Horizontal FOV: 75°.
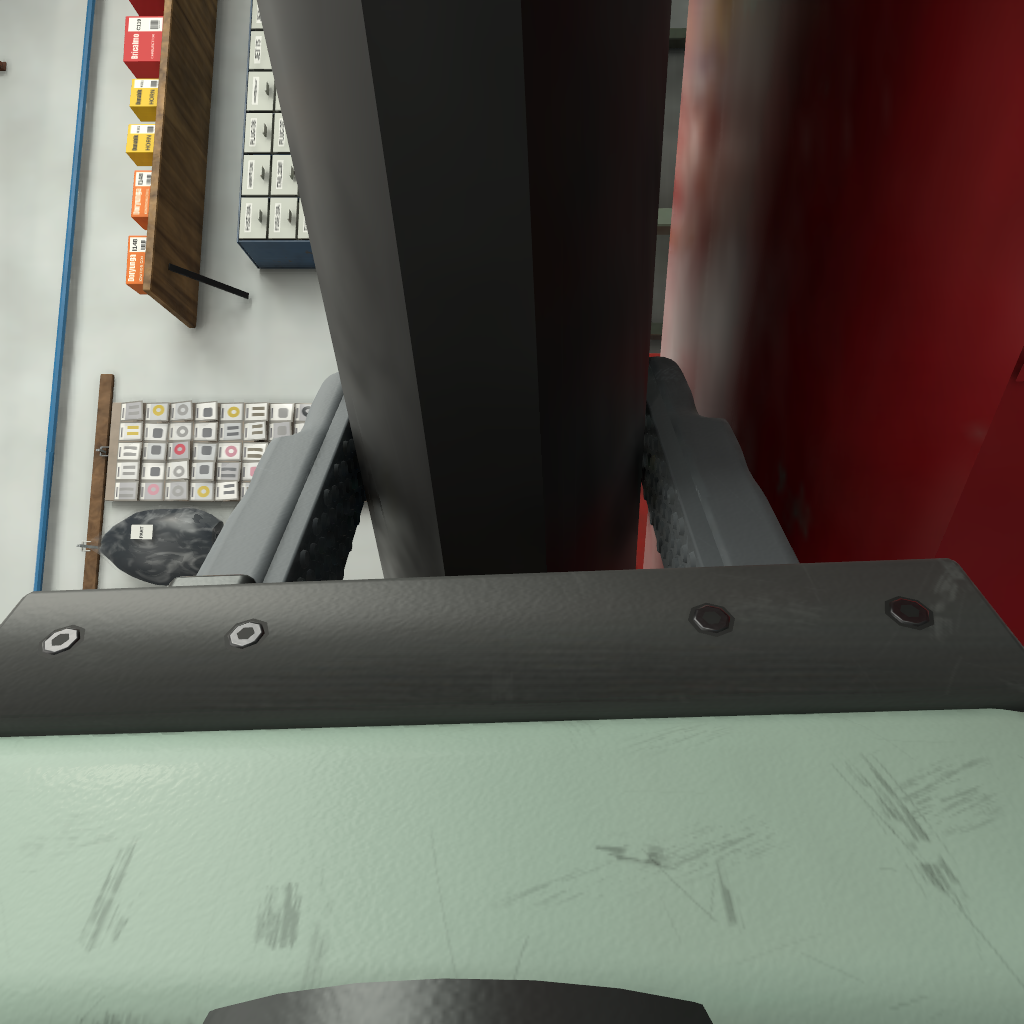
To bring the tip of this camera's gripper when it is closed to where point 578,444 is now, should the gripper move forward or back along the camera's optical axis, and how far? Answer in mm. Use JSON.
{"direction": "back", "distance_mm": 47}

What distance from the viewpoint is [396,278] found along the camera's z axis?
90mm

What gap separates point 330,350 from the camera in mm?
2067

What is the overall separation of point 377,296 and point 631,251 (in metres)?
0.04

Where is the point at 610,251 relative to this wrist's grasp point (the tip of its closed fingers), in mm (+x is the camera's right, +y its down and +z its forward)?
(18, -14, -59)

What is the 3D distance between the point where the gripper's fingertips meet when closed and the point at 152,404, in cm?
217.0

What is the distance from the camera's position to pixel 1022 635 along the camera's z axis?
5.61 inches

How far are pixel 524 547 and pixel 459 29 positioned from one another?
0.241 ft

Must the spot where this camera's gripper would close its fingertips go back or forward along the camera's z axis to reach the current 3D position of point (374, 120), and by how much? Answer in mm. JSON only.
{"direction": "back", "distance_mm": 83}

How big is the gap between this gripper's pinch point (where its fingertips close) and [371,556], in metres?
1.88

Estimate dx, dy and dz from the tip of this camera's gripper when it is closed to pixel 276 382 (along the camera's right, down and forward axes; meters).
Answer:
(-0.719, -0.370, 1.894)

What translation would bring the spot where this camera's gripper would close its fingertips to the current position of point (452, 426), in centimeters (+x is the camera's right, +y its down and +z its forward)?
(-0.7, 1.4, -6.0)

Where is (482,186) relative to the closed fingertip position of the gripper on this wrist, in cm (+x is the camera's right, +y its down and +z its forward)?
(-0.1, -1.3, -8.0)

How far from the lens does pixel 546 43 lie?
0.251ft

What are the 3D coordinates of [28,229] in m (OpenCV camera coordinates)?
(-1.532, -0.895, 2.126)

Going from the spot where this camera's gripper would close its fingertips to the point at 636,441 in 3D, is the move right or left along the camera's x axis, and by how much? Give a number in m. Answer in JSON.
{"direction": "right", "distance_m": 0.027}

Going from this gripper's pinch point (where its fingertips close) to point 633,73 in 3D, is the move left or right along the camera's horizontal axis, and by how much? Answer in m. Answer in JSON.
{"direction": "right", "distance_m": 0.019}

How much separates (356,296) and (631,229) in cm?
4.5

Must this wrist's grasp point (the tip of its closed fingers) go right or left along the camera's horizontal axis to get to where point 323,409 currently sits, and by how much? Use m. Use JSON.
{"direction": "left", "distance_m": 0.037}

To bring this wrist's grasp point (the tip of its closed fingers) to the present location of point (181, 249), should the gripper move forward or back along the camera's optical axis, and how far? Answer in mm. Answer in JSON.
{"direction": "forward", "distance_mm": 1823}
